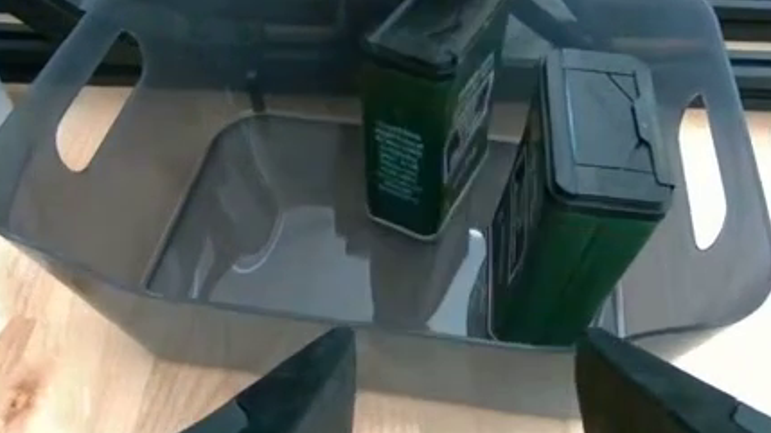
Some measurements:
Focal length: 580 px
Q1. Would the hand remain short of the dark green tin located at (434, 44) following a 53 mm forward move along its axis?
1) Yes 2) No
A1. 1) Yes

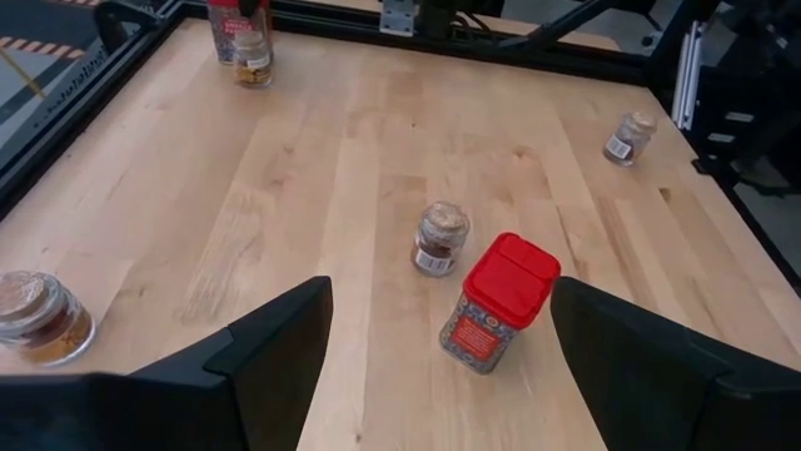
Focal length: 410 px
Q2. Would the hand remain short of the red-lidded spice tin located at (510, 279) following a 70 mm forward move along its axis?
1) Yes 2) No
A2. 1) Yes

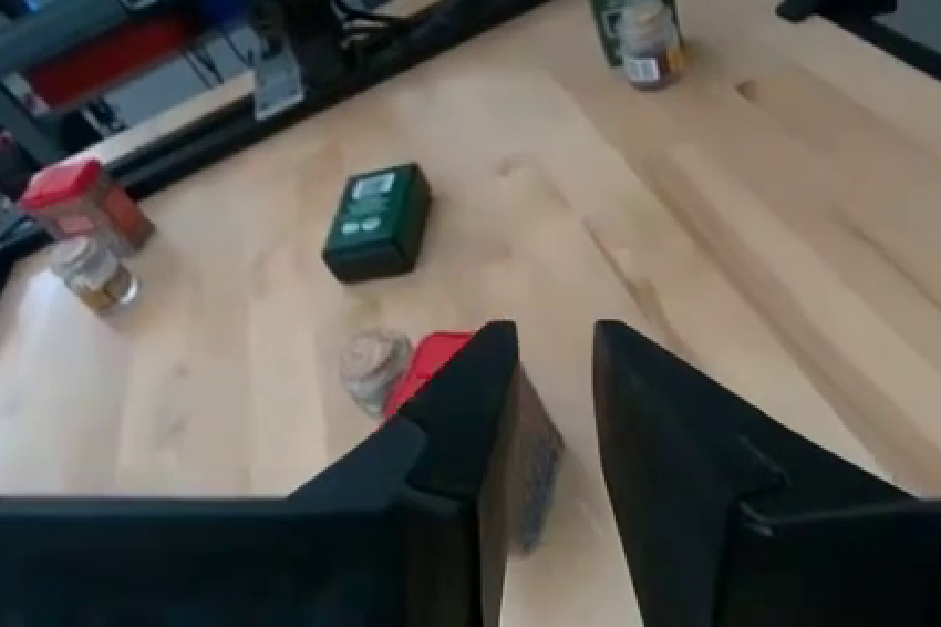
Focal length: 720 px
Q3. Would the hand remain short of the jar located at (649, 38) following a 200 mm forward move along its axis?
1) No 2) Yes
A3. 2) Yes

